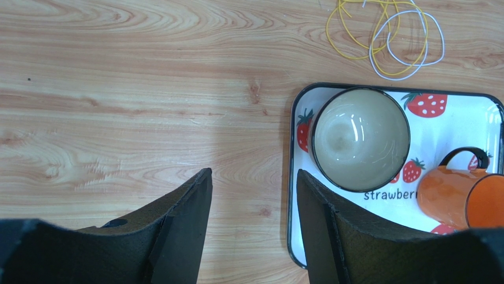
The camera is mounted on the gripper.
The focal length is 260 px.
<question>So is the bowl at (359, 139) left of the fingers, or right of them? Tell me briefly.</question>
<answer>right</answer>
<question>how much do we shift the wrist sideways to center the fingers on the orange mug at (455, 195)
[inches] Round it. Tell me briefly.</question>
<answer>Best guess: 10 in to the right.</answer>
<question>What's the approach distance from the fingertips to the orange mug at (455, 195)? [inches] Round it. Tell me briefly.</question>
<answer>About 3 in.</answer>
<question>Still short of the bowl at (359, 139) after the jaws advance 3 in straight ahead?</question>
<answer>yes</answer>
